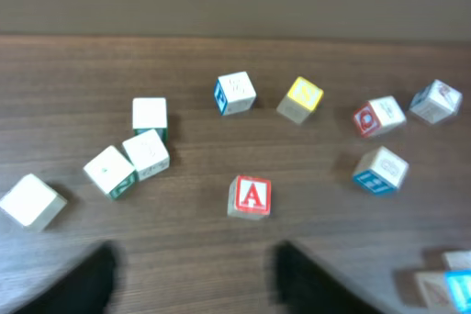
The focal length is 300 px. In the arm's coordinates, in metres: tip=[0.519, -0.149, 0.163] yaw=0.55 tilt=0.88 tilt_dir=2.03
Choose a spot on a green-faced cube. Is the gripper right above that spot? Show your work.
Green-faced cube: at (110, 171)
Where the gripper would land: (174, 271)
Error right in the picture ≈ -0.057 m
Error up in the picture ≈ 0.075 m
Picture right, in the arm's axes = (cos(yaw), sin(yaw)) = (cos(0.55), sin(0.55)) = (0.853, 0.523)
Picture up, in the arm's axes = (-sin(yaw), cos(yaw)) = (-0.523, 0.853)
Move = error right * picture right + error up * picture up = -0.057 * (0.853, 0.523) + 0.075 * (-0.523, 0.853) = (-0.088, 0.034) m
New position = tip + move = (0.519, -0.149) + (-0.088, 0.034) = (0.431, -0.115) m
Distance to move = sqrt((-0.088)^2 + 0.034^2) = 0.094 m
Lined up (within 0.02 m)? 0.094 >= 0.02, so no
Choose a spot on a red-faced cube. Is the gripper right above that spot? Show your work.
Red-faced cube: at (249, 196)
Where the gripper would land: (174, 271)
Error right in the picture ≈ 0.059 m
Error up in the picture ≈ 0.059 m
Picture right, in the arm's axes = (cos(yaw), sin(yaw)) = (cos(0.55), sin(0.55)) = (0.853, 0.523)
Picture up, in the arm's axes = (-sin(yaw), cos(yaw)) = (-0.523, 0.853)
Move = error right * picture right + error up * picture up = 0.059 * (0.853, 0.523) + 0.059 * (-0.523, 0.853) = (0.019, 0.081) m
New position = tip + move = (0.519, -0.149) + (0.019, 0.081) = (0.538, -0.068) m
Distance to move = sqrt(0.019^2 + 0.081^2) = 0.083 m
Lined up (within 0.02 m)? 0.083 >= 0.02, so no
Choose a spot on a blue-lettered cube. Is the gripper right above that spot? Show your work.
Blue-lettered cube: at (379, 173)
Where the gripper would land: (174, 271)
Error right in the picture ≈ 0.182 m
Error up in the picture ≈ 0.084 m
Picture right, in the arm's axes = (cos(yaw), sin(yaw)) = (cos(0.55), sin(0.55)) = (0.853, 0.523)
Picture up, in the arm's axes = (-sin(yaw), cos(yaw)) = (-0.523, 0.853)
Move = error right * picture right + error up * picture up = 0.182 * (0.853, 0.523) + 0.084 * (-0.523, 0.853) = (0.111, 0.167) m
New position = tip + move = (0.519, -0.149) + (0.111, 0.167) = (0.630, 0.018) m
Distance to move = sqrt(0.111^2 + 0.167^2) = 0.201 m
Lined up (within 0.02 m)? 0.201 >= 0.02, so no
